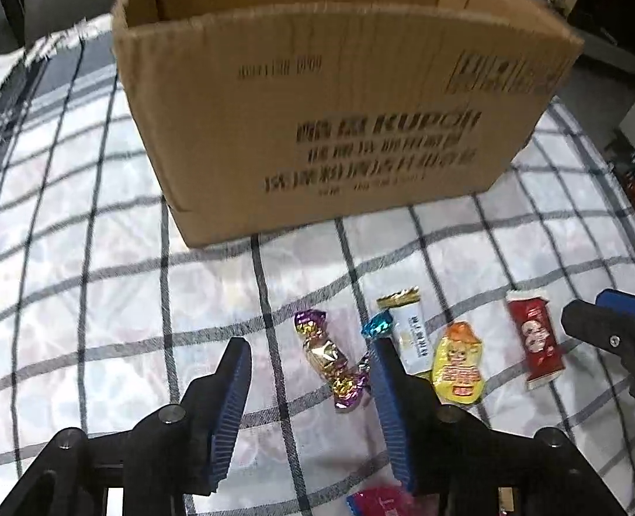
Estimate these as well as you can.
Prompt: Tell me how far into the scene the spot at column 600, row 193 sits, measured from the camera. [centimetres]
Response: About 28.7cm

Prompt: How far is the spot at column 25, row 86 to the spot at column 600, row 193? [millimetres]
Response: About 689mm

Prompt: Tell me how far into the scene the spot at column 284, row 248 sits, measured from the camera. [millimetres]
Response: About 227mm

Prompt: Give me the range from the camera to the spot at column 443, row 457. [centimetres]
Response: About 6.8cm

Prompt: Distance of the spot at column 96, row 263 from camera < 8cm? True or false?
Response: False

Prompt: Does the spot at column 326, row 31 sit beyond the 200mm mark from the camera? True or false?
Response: False

